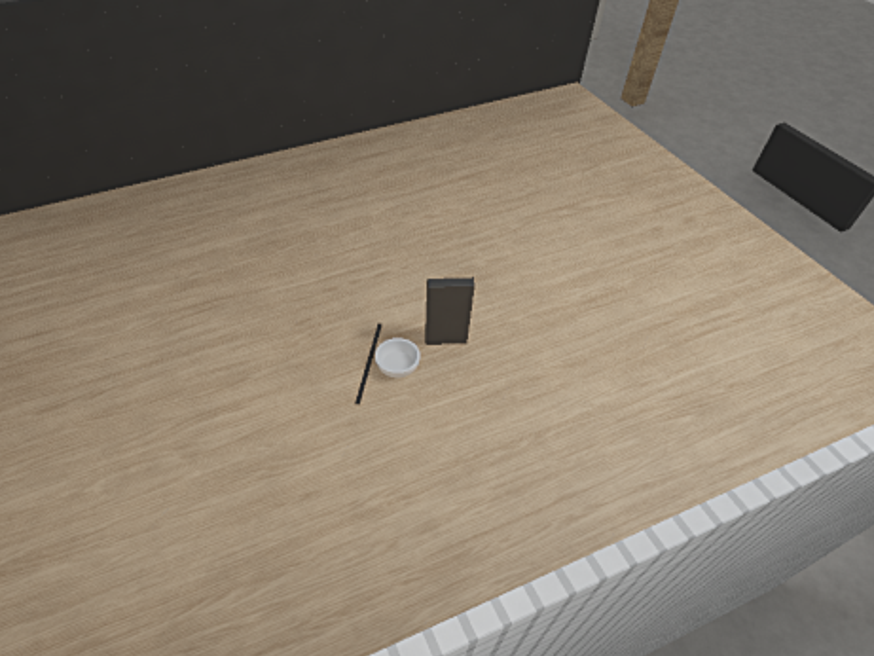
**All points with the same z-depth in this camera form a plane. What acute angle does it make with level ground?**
approximately 42°

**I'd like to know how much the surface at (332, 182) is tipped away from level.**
approximately 0°

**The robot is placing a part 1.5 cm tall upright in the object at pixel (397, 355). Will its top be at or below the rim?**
yes

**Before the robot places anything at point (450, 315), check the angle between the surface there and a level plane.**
approximately 90°

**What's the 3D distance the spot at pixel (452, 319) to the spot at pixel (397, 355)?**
approximately 11.7 cm

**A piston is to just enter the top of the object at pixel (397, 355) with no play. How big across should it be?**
approximately 6.8 cm

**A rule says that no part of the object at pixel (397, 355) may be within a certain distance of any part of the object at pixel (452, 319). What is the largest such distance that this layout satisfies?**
approximately 2.8 cm

